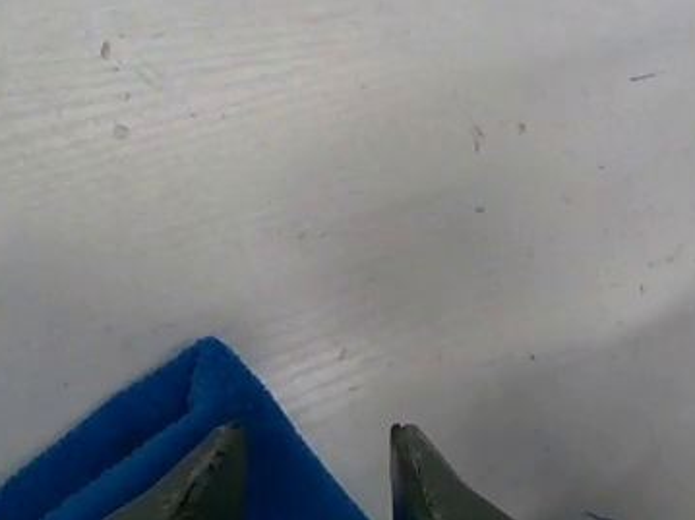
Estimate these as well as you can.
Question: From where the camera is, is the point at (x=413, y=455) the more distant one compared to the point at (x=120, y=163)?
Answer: No

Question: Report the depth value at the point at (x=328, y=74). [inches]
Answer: 7.8 inches

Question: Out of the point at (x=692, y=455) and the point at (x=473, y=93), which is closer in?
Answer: The point at (x=473, y=93)

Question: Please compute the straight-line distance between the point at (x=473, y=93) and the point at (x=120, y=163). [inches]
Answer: 3.9 inches

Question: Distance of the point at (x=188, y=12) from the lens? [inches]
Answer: 7.3 inches

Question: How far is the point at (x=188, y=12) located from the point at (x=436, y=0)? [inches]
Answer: 2.7 inches

